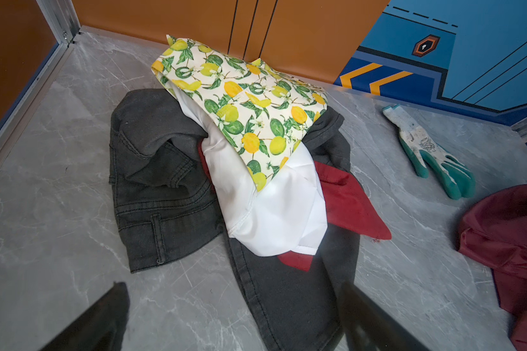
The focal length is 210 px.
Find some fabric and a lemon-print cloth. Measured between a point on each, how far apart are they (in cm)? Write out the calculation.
Fabric: pixel (275, 219), depth ≈ 27.6 cm
Lemon-print cloth: pixel (262, 108), depth ≈ 26.1 cm
Gap across the image ≈ 13.2 cm
Depth gap = 27.6 - 26.1 = 1.5 cm
Straight-line distance = √(gap across the image² + depth gap²) = √(13.2² + 1.5²) = 13.3 cm
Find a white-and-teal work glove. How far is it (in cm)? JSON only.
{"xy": [456, 178], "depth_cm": 43.2}
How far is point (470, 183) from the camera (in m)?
0.42
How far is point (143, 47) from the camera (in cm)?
43.7
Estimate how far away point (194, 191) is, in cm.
26.3
